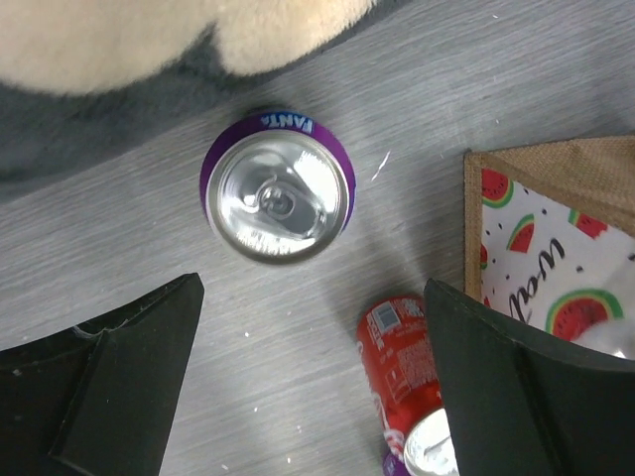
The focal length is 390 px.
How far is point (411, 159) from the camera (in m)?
0.26
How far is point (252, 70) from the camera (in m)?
0.10
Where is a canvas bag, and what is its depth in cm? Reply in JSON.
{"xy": [550, 207], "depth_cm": 20.8}
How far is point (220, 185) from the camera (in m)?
0.14
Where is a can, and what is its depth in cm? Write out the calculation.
Pixel: (276, 183)
Endpoints: (223, 131), (331, 240)
Span in the image = sqrt((331 - 223)^2 + (240 - 131)^2) = 153 px
True span: about 6.0 cm
Depth = focal length * true span / span in the image = 390 * 6.0 / 153 = 15.3 cm
